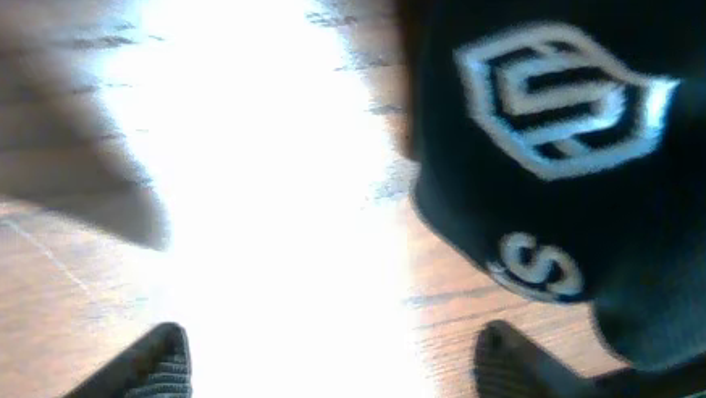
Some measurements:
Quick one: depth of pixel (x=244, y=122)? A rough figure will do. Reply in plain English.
The depth is 3 inches.
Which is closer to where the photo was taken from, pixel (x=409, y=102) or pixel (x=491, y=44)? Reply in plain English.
It's pixel (x=491, y=44).
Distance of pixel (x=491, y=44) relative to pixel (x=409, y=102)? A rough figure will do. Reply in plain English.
~1 inch
